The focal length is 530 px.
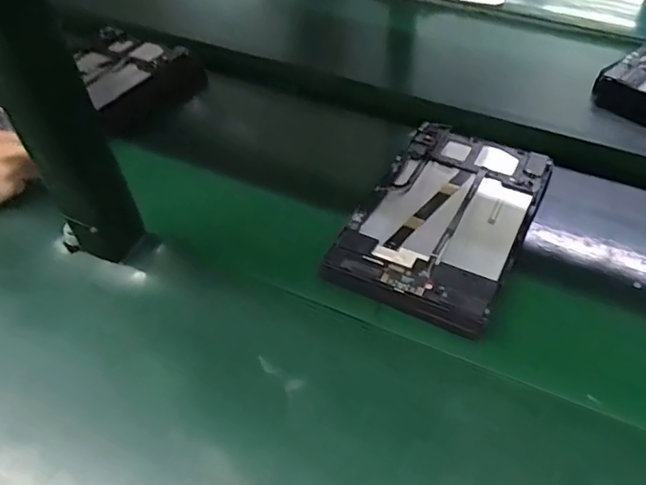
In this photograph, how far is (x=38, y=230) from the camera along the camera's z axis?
53.6 centimetres

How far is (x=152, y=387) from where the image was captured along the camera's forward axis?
427 mm

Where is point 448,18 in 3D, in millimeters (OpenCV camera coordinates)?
(218, -383, 903)

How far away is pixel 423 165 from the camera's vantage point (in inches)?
21.49

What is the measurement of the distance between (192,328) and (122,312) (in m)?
0.067

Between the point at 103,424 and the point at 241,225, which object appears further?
the point at 241,225

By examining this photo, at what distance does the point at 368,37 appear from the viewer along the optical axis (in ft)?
3.401

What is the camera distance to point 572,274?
457 millimetres

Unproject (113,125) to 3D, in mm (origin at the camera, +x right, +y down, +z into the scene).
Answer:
(-237, -133, 636)

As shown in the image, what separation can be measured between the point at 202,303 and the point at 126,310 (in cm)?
6.7

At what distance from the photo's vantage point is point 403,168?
542 mm

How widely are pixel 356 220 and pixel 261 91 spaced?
1.684 ft

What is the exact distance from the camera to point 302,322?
0.419 m

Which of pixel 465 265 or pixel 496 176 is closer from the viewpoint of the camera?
pixel 465 265

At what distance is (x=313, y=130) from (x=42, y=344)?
0.729 m

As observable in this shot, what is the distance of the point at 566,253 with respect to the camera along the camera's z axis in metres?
0.482

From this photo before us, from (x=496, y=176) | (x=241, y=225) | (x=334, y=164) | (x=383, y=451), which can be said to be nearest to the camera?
(x=383, y=451)

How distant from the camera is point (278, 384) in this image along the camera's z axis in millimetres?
404

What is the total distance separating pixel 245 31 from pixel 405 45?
509 millimetres

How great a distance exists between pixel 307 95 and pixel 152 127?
0.385 metres

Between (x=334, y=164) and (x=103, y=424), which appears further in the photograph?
(x=334, y=164)

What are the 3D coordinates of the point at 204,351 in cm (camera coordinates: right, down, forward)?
(-9.4, 8.7, 42.7)

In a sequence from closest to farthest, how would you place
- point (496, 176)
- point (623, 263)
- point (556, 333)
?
point (556, 333), point (623, 263), point (496, 176)
